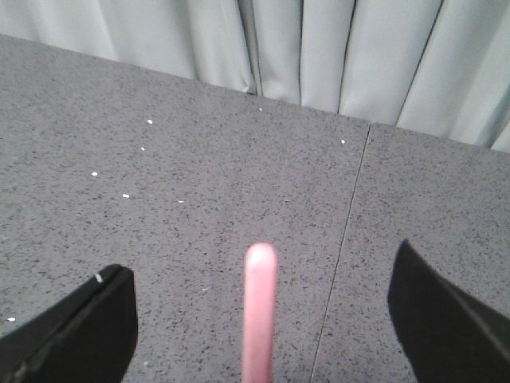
> How should the TCP move, along its own three axes, to reach the thin pale pink chopstick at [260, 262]? Use a full sentence.
The gripper-frame move from the fingertips to the thin pale pink chopstick is 0.1 cm to the left, 2.0 cm up and 1.7 cm back.
